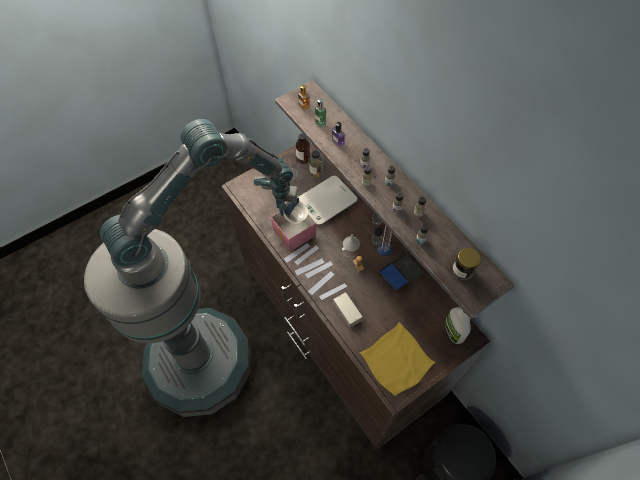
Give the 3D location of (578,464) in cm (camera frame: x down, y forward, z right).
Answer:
(76.2, 177.6, 87.8)

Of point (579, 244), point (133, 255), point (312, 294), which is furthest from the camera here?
point (312, 294)

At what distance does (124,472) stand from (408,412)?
1409 millimetres

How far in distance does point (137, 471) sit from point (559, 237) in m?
2.171

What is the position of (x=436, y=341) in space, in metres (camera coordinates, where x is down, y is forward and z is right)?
(0.375, 1.934, 0.431)

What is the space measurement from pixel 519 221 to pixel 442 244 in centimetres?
30.3

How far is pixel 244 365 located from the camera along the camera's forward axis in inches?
101.02

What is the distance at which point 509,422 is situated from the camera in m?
2.187

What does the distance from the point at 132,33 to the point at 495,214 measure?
1.972m

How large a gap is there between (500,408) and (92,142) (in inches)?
96.19

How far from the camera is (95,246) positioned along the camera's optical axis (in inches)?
122.05

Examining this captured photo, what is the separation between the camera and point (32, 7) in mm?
2179

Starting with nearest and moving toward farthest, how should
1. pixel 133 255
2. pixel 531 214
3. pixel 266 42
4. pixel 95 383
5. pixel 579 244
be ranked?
pixel 579 244 < pixel 531 214 < pixel 133 255 < pixel 266 42 < pixel 95 383

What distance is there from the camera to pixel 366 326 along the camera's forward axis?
196.7 cm

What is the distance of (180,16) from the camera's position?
261.7 cm

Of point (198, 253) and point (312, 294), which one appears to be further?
point (198, 253)

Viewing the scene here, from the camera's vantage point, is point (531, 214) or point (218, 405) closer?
point (531, 214)

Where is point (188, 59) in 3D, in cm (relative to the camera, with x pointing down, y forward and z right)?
(-97.8, 283.4, -71.2)

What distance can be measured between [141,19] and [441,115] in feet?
5.652

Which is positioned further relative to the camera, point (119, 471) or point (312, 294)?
point (119, 471)

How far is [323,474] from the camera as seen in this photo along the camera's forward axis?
246.5 cm

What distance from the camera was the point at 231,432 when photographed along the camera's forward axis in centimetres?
256.5

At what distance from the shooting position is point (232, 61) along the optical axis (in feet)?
9.163
